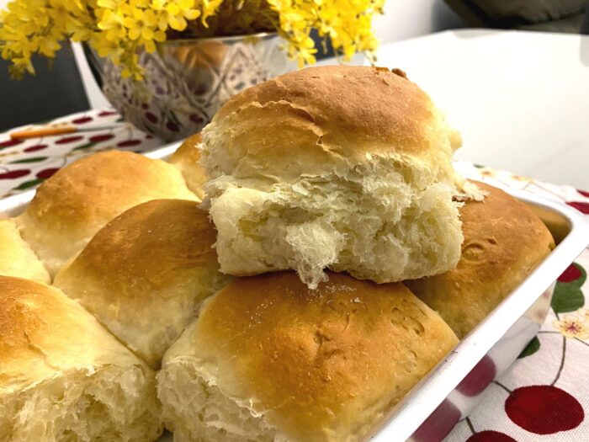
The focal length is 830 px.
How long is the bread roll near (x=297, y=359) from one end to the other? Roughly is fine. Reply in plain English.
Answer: About 9 cm, I think.
